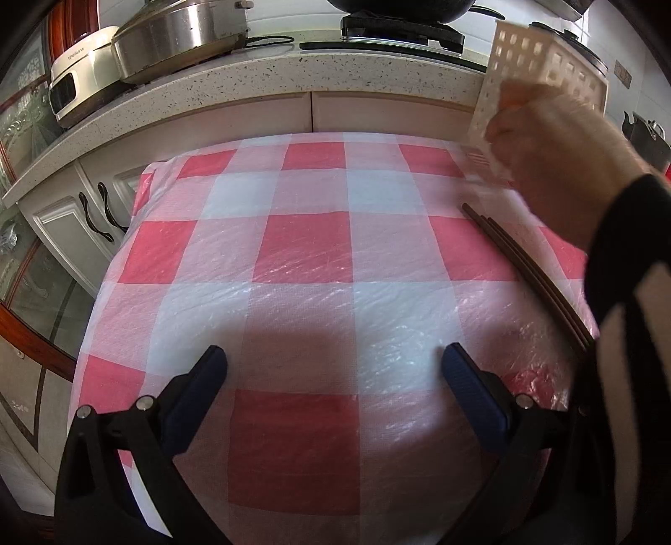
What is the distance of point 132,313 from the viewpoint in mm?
125

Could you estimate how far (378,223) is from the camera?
0.17 meters

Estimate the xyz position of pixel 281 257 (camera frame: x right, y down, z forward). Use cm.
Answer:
(-3.1, -1.1, 15.0)

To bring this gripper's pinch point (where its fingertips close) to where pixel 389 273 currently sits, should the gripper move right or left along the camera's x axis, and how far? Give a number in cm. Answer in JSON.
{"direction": "right", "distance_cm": 3.1}

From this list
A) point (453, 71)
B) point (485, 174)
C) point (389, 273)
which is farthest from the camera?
point (485, 174)

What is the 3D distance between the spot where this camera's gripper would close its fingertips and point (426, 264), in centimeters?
7.1

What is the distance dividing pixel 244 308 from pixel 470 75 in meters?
0.28

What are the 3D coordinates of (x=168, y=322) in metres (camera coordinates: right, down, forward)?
(-0.094, 0.026, 0.123)

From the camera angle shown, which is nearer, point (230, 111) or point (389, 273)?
point (389, 273)

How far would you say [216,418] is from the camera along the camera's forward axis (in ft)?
0.31

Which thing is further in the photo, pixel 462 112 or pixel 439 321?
pixel 462 112

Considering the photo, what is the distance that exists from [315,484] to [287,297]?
9.3 centimetres

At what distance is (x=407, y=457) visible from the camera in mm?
86

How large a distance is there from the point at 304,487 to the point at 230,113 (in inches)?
12.44

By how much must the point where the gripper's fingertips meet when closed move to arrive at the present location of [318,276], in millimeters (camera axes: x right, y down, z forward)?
(-9, -35, 11)

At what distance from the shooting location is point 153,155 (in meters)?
0.25

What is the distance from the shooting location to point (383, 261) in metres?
0.15

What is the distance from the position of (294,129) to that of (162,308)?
23.0 centimetres

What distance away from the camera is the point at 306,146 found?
0.765 ft

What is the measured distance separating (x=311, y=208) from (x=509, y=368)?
16.0cm

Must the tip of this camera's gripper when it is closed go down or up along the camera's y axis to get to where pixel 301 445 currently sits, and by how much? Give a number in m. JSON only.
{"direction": "down", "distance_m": 0.036}

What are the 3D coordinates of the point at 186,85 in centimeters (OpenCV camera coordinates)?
(-14.6, -18.9, 17.1)

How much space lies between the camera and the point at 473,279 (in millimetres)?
140

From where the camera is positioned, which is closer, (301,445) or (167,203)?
(301,445)

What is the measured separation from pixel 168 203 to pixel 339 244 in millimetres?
158

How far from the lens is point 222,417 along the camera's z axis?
0.315ft

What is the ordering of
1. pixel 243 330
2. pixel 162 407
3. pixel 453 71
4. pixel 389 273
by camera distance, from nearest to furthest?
pixel 162 407, pixel 243 330, pixel 389 273, pixel 453 71
